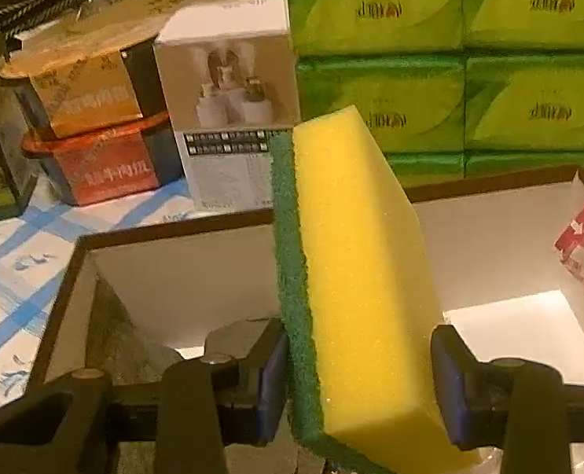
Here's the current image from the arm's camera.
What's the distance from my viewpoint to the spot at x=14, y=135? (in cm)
64.8
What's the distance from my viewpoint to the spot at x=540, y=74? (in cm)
40.1
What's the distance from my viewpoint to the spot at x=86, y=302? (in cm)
37.2
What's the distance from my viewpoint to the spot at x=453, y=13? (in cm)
39.4
